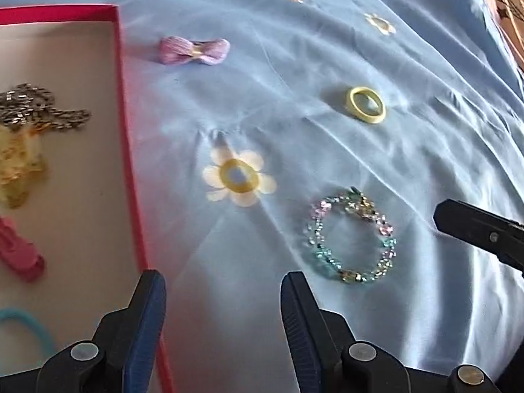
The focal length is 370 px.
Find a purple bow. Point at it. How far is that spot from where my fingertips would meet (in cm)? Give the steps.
Where the fingertips would meet: at (221, 284), depth ≈ 13.1 cm
Purple bow: at (194, 49), depth ≈ 25.2 cm
Ahead = object depth - fingertip depth = 25.2 - 13.1 = 12.1 cm
Right of the fingertips ≈ -2.0 cm
Down from the fingertips ≈ -13.2 cm
Distance = sqrt(ahead^2 + right^2 + down^2) = sqrt(12.1^2 + (-2.0)^2 + (-13.2)^2) = 18.0 cm
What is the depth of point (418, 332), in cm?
18.5
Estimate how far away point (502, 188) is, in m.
0.293
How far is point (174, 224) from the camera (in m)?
0.194
